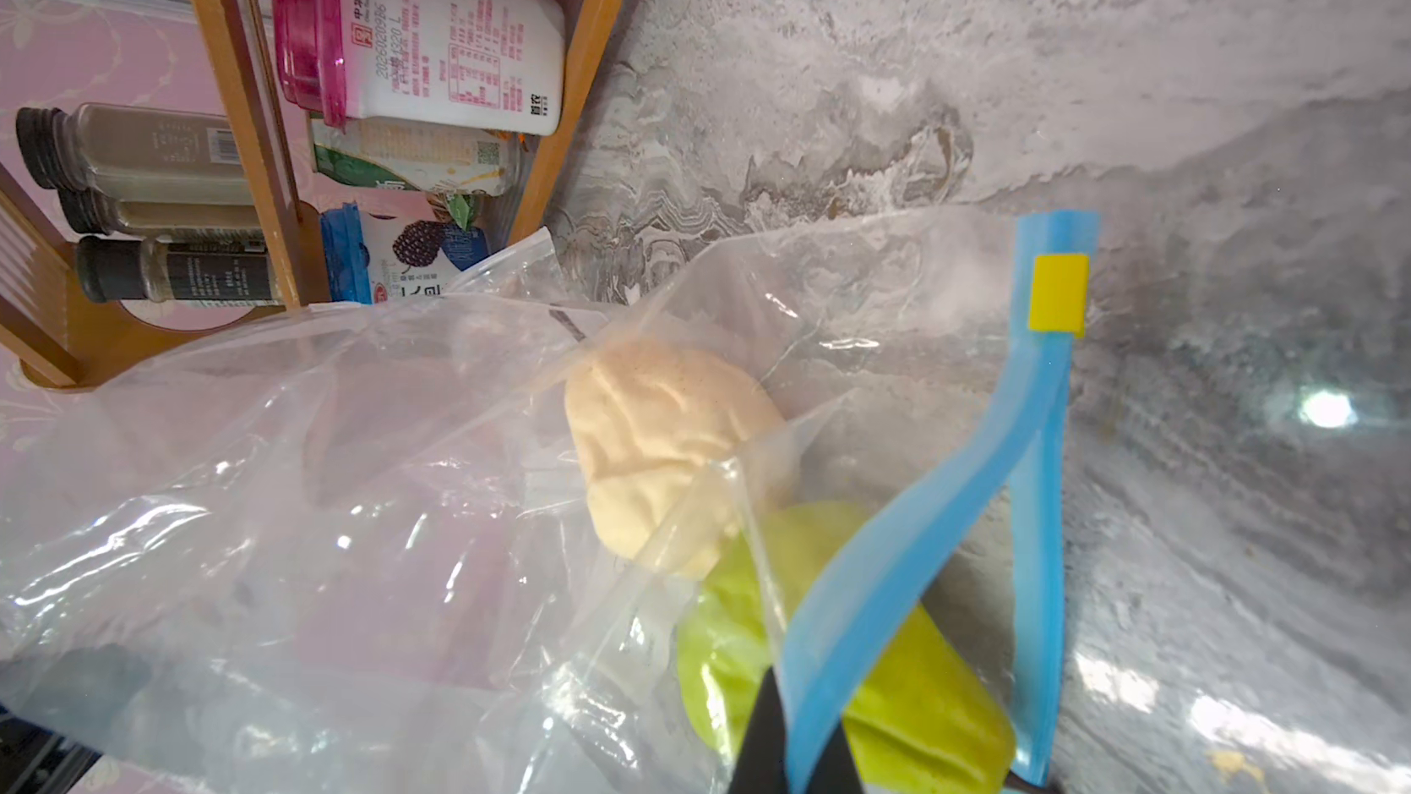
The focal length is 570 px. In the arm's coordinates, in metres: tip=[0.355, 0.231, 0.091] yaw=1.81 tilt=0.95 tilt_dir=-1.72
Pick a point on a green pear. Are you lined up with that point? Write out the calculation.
Green pear: at (915, 713)
Where the gripper would land, going straight down: (1037, 564)
Gap right in the picture ~ -0.010 m
Gap up in the picture ~ -0.030 m
Picture right, in the arm's axes = (cos(yaw), sin(yaw)) = (cos(1.81), sin(1.81)) = (-0.237, 0.972)
Picture up, in the arm's axes = (-sin(yaw), cos(yaw)) = (-0.972, -0.237)
Move = gap right * picture right + gap up * picture up = -0.010 * (-0.237, 0.972) + (-0.030) * (-0.972, -0.237) = (0.032, -0.003) m
Goal = tip + move = (0.355, 0.231) + (0.032, -0.003) = (0.387, 0.228) m
Length of the move = sqrt(0.032**2 + (-0.003)**2) = 0.032 m
Lined up (within 0.02 m)? 0.032 >= 0.02, so no
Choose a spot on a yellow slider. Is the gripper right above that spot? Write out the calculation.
Yellow slider: at (1057, 292)
Where the gripper would land, going straight down: (1037, 564)
Gap right in the picture ~ 0.009 m
Gap up in the picture ~ 0.063 m
Picture right, in the arm's axes = (cos(yaw), sin(yaw)) = (cos(1.81), sin(1.81)) = (-0.237, 0.972)
Picture up, in the arm's axes = (-sin(yaw), cos(yaw)) = (-0.972, -0.237)
Move = gap right * picture right + gap up * picture up = 0.009 * (-0.237, 0.972) + 0.063 * (-0.972, -0.237) = (-0.063, -0.006) m
Goal = tip + move = (0.355, 0.231) + (-0.063, -0.006) = (0.292, 0.225) m
Length of the move = sqrt((-0.063)**2 + (-0.006)**2) = 0.063 m
Lined up (within 0.02 m)? 0.063 >= 0.02, so no
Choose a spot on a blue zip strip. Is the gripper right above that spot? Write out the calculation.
Blue zip strip: at (1043, 494)
Where the gripper would land, going straight down: (1037, 564)
Gap right in the picture ~ 0.001 m
Gap up in the picture ~ 0.018 m
Picture right, in the arm's axes = (cos(yaw), sin(yaw)) = (cos(1.81), sin(1.81)) = (-0.237, 0.972)
Picture up, in the arm's axes = (-sin(yaw), cos(yaw)) = (-0.972, -0.237)
Move = gap right * picture right + gap up * picture up = 0.001 * (-0.237, 0.972) + 0.018 * (-0.972, -0.237) = (-0.018, -0.003) m
Goal = tip + move = (0.355, 0.231) + (-0.018, -0.003) = (0.337, 0.228) m
Length of the move = sqrt((-0.018)**2 + (-0.003)**2) = 0.018 m
Lined up (within 0.02 m)? 0.018 < 0.02, so yes
